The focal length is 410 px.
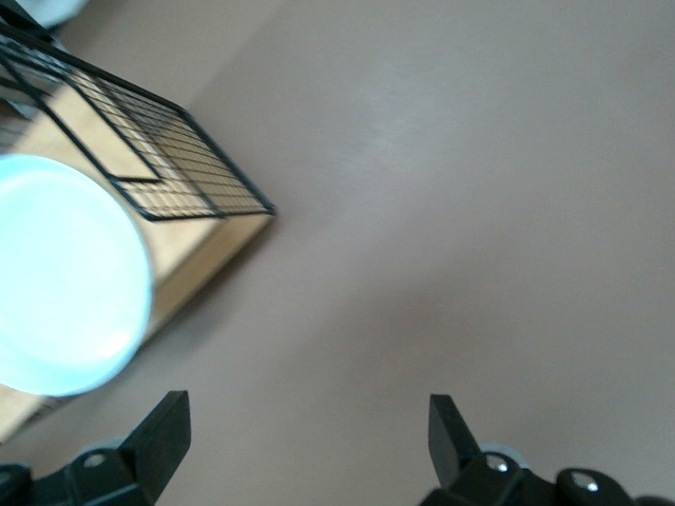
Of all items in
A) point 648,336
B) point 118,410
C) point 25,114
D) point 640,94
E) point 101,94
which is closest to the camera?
point 101,94

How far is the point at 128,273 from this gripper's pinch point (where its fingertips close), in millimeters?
224

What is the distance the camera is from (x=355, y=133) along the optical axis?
444 mm

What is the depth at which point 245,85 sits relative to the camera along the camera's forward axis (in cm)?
45.1

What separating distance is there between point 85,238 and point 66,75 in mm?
118

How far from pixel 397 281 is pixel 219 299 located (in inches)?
8.34

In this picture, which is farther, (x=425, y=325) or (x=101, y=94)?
(x=425, y=325)

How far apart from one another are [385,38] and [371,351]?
344mm

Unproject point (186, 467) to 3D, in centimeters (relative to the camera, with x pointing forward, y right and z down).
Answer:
(52.7, -20.1, 27.7)

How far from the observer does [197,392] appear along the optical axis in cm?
51.0

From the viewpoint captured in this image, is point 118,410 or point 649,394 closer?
point 649,394

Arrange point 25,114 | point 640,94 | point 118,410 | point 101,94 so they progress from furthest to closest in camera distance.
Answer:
point 118,410, point 25,114, point 640,94, point 101,94

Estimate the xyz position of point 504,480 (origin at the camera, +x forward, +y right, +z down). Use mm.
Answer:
(98, 40, 55)

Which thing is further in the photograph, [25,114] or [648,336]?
[25,114]

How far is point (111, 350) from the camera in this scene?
1.074 ft

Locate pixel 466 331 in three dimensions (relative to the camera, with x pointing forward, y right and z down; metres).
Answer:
(0.458, 0.142, 0.087)

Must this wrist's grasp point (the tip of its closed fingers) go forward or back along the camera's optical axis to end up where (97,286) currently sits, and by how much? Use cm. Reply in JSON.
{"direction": "forward", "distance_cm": 15.9}

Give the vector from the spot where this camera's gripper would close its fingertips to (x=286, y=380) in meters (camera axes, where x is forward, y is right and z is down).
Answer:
(0.330, -0.054, 0.092)

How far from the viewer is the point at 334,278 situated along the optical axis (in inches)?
18.47

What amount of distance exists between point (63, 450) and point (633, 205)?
758 mm

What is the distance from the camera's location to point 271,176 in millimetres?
462

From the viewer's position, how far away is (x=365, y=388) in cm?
48.2

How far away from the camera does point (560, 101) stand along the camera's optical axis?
0.41 m

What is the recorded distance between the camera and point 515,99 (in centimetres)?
42.0

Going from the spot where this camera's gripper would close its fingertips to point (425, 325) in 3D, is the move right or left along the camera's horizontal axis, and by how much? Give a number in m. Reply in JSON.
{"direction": "right", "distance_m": 0.108}

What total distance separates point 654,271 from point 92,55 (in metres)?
0.66

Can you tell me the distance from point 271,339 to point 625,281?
397 mm
